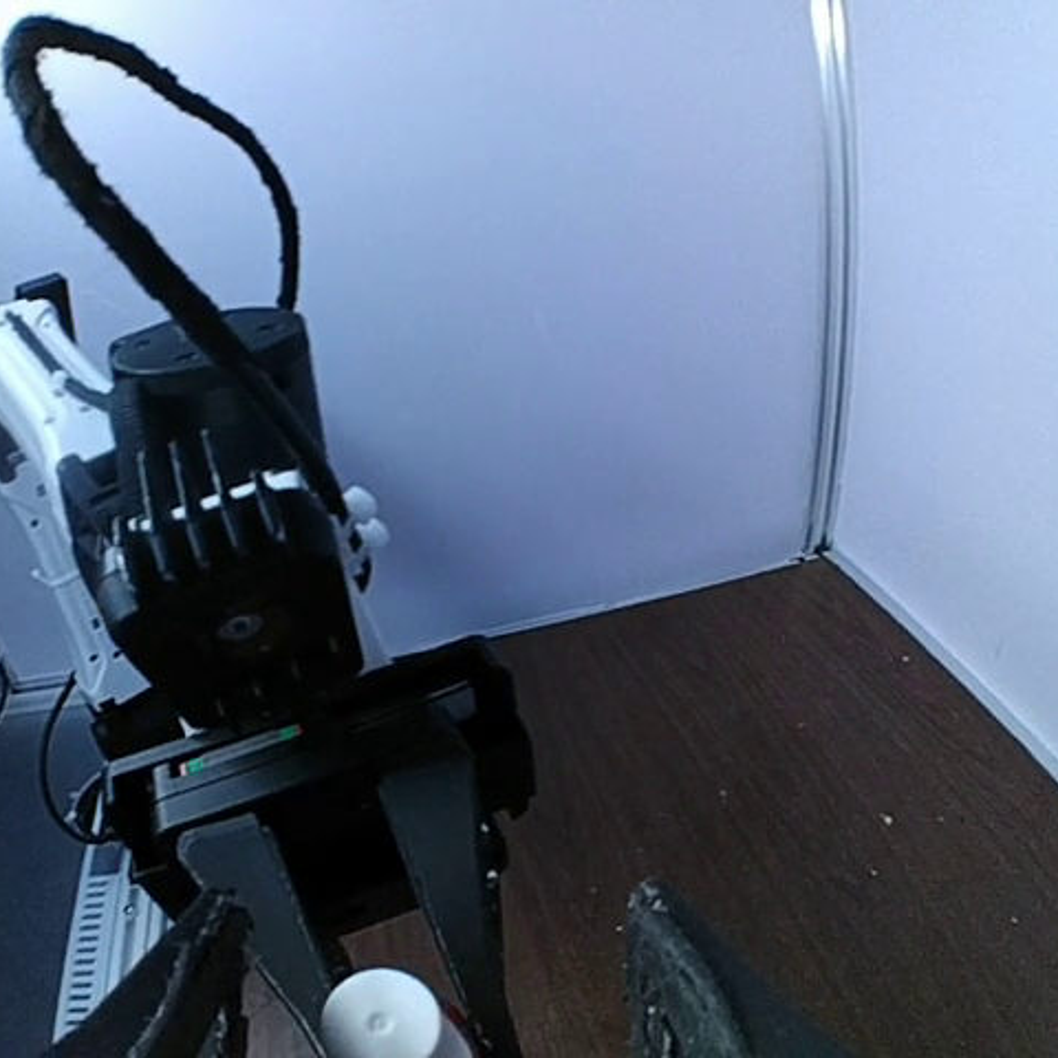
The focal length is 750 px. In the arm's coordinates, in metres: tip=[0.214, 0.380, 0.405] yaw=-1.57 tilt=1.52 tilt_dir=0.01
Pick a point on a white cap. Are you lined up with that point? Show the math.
White cap: pixel (382, 1012)
Where the gripper would land if lowered vertically: (464, 1042)
Gap right in the picture ≈ -0.006 m
Gap up in the picture ≈ -0.016 m, ignoring height (the point only appears above the landing spot because of the viewpoint)
Picture right, in the arm's axes = (cos(yaw), sin(yaw)) = (cos(-1.57), sin(-1.57)) = (0.001, -1.000)
Picture up, in the arm's axes = (-sin(yaw), cos(yaw)) = (1.000, 0.001)
Move = gap right × picture right + gap up × picture up = -0.006 × (0.001, -1.000) + (-0.016) × (1.000, 0.001) = (-0.016, 0.006) m
Target = tip + move = (0.214, 0.380) + (-0.016, 0.006) = (0.198, 0.386) m
Distance to move = √((-0.016)² + 0.006²) = 0.017 m
Lined up (within 0.02 m)? 0.017 < 0.02, so yes
